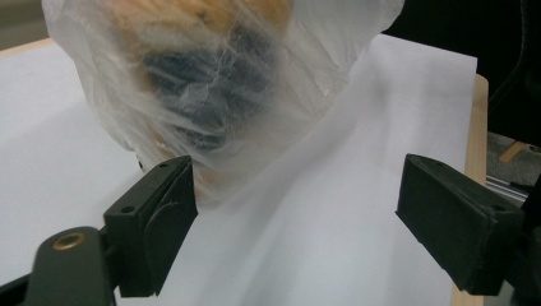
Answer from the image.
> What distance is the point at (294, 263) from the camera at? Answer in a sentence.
The depth is 17.8 cm.
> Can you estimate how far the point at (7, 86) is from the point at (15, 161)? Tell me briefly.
12.9 cm
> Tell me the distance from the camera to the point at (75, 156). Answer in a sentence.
The depth is 23.0 cm.
